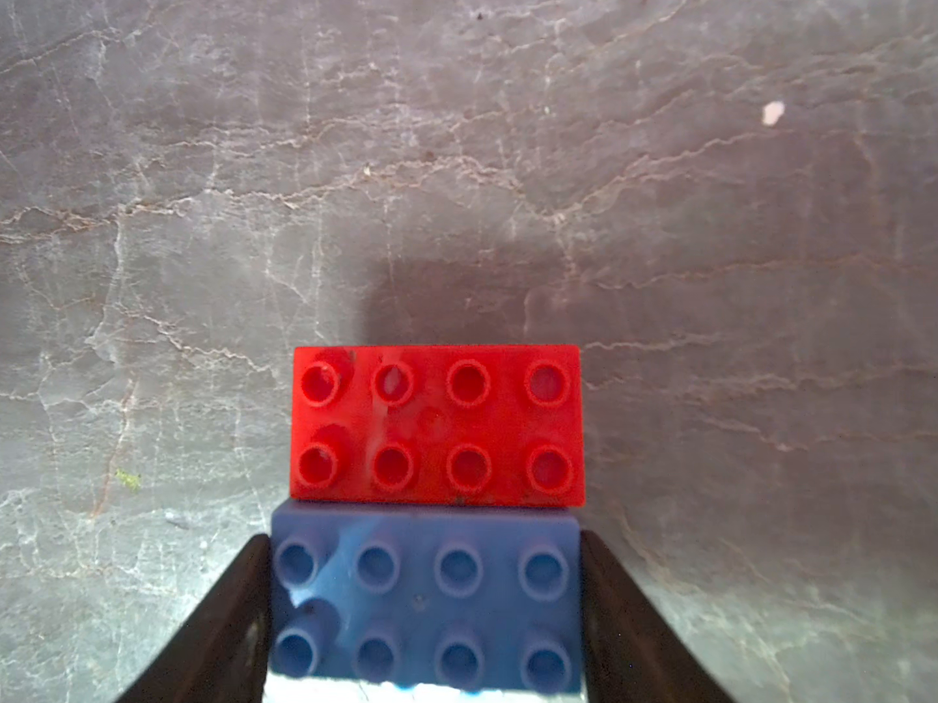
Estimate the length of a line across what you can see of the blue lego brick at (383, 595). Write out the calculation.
Physical size ≈ 6.0 cm
Edges: (273, 592), (579, 602)
Size in the image = sqrt((579 - 273)^2 + (602 - 592)^2) = 306 px
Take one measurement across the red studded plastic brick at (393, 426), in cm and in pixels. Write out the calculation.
Physical size ≈ 6.2 cm
Edges: (291, 426), (581, 426)
Size in the image = 581 - 291 = 290 px
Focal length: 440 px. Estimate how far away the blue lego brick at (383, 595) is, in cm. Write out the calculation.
Distance from the camera = focal length * physical size / size in the image = 440 * 6.0 / 306 = 8.6 cm
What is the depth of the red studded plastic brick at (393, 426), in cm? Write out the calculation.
Distance from the camera = focal length * physical size / size in the image = 440 * 6.2 / 290 = 9.4 cm
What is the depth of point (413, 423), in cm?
9.3
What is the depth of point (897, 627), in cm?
11.5
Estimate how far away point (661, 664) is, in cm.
6.2
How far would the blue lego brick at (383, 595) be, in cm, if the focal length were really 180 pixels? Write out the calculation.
Distance from the camera = focal length * physical size / size in the image = 180 * 6.0 / 306 = 3.5 cm
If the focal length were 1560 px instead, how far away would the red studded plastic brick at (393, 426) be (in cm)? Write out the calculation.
Distance from the camera = focal length * physical size / size in the image = 1560 * 6.2 / 290 = 33.4 cm
